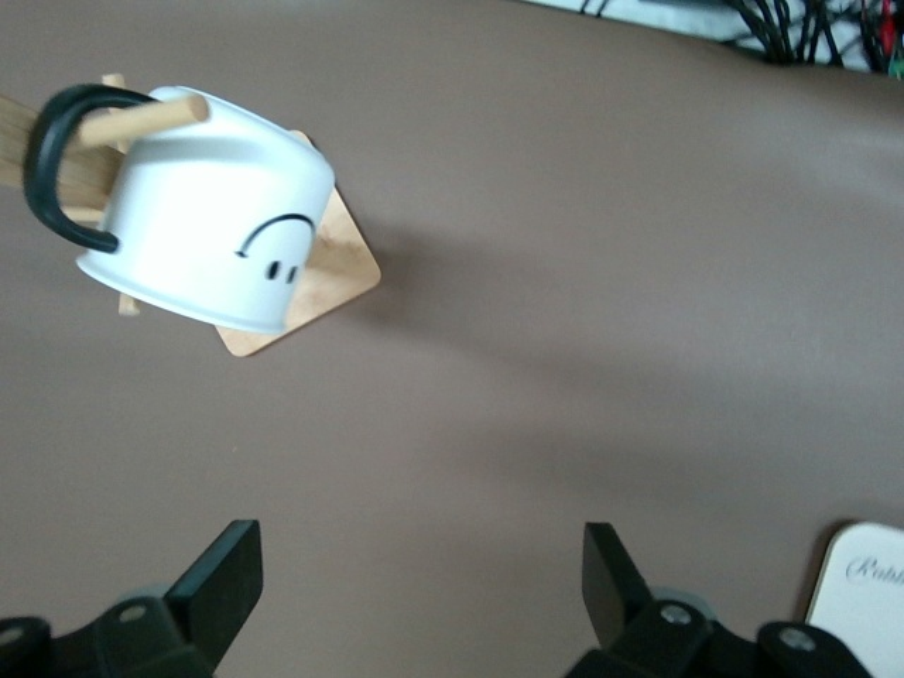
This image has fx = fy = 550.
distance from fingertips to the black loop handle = 0.192 metres
